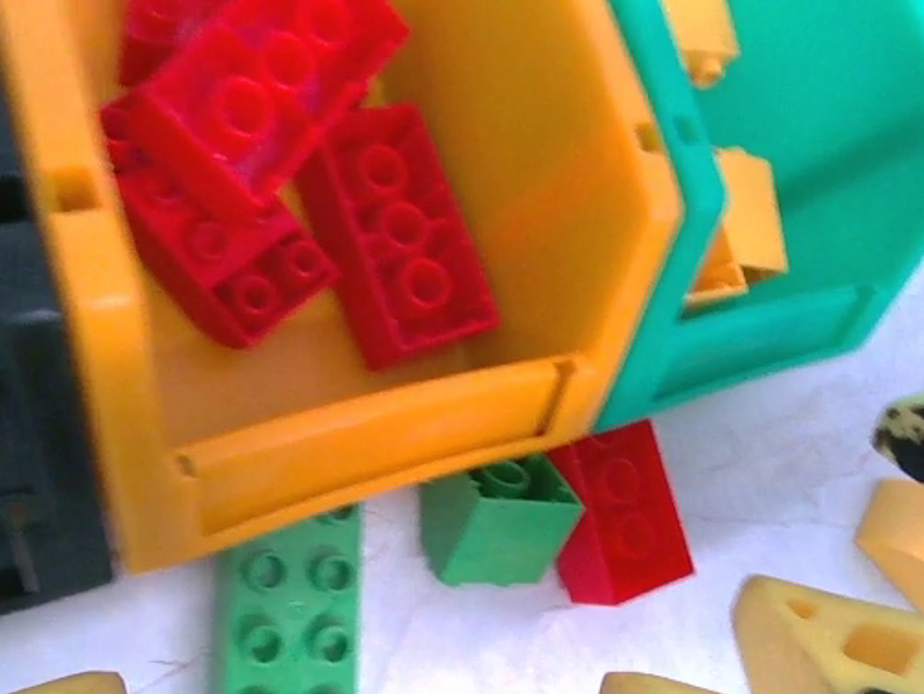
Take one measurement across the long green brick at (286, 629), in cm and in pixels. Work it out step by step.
True span ≈ 3.3 cm
Opposite edges: (214, 627), (359, 632)
Span in pixels = √((359 − 214)² + (632 − 627)²) = 145 px
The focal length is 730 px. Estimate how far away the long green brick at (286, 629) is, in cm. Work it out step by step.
Distance = focal length × true span ÷ span in pixels = 730 × 3.3 ÷ 145 = 16.6 cm
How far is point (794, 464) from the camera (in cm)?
26.3
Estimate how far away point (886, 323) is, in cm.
29.8
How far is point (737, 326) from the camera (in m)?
0.197
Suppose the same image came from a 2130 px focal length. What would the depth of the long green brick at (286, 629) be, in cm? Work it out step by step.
Distance = focal length × true span ÷ span in pixels = 2130 × 3.3 ÷ 145 = 48.5 cm
